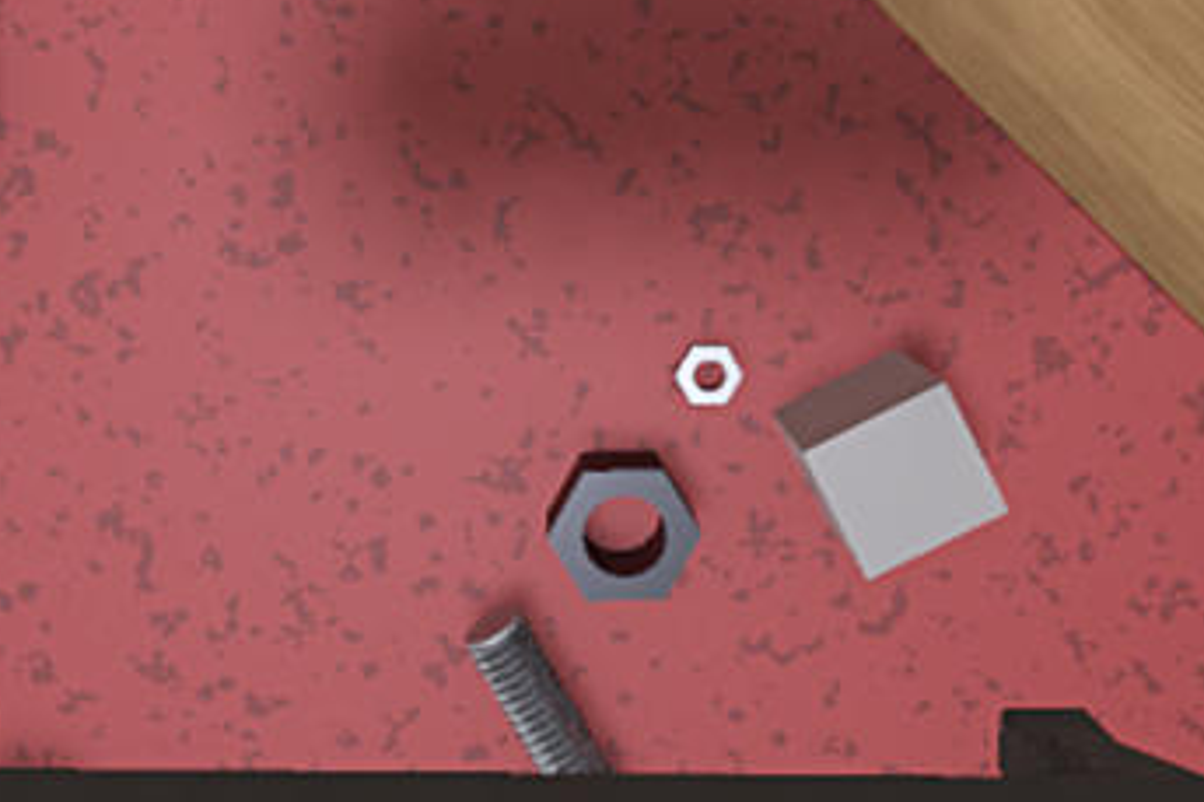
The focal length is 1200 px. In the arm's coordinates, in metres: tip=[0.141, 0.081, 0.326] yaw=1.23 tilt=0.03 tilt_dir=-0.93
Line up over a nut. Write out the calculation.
Nut: pixel (708, 390)
Spot straight below the gripper: (512, 326)
Error right in the image: about 0.057 m
Error up in the image: about -0.018 m
Image right, in the arm's axes = (cos(yaw), sin(yaw)) = (cos(1.23), sin(1.23)) = (0.334, 0.942)
Image up, in the arm's axes = (-sin(yaw), cos(yaw)) = (-0.942, 0.334)
Move = error right * image right + error up * image up = 0.057 * (0.334, 0.942) + (-0.018) * (-0.942, 0.334) = (0.036, 0.048) m
Goal = tip + move = (0.141, 0.081) + (0.036, 0.048) = (0.177, 0.129) m
Length of the move = sqrt(0.036^2 + 0.048^2) = 0.060 m
Lined up before the move (within 0.02 m)? 0.060 >= 0.02, so no
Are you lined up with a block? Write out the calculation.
Block: pixel (890, 460)
Spot straight below the gripper: (512, 326)
Error right in the image: about 0.100 m
Error up in the image: about -0.027 m
Image right, in the arm's axes = (cos(yaw), sin(yaw)) = (cos(1.23), sin(1.23)) = (0.334, 0.942)
Image up, in the arm's axes = (-sin(yaw), cos(yaw)) = (-0.942, 0.334)
Move = error right * image right + error up * image up = 0.100 * (0.334, 0.942) + (-0.027) * (-0.942, 0.334) = (0.059, 0.085) m
Goal = tip + move = (0.141, 0.081) + (0.059, 0.085) = (0.200, 0.166) m
Length of the move = sqrt(0.059^2 + 0.085^2) = 0.103 m
Lined up (within 0.02 m)? 0.103 >= 0.02, so no
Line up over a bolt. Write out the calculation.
Bolt: pixel (533, 695)
Spot straight below the gripper: (512, 326)
Error right in the image: about 0.007 m
Error up in the image: about -0.105 m
Image right, in the arm's axes = (cos(yaw), sin(yaw)) = (cos(1.23), sin(1.23)) = (0.334, 0.942)
Image up, in the arm's axes = (-sin(yaw), cos(yaw)) = (-0.942, 0.334)
Move = error right * image right + error up * image up = 0.007 * (0.334, 0.942) + (-0.105) * (-0.942, 0.334) = (0.101, -0.028) m
Goal = tip + move = (0.141, 0.081) + (0.101, -0.028) = (0.242, 0.053) m
Length of the move = sqrt(0.101^2 + (-0.028)^2) = 0.105 m
Lined up before the move (within 0.02 m)? 0.105 >= 0.02, so no
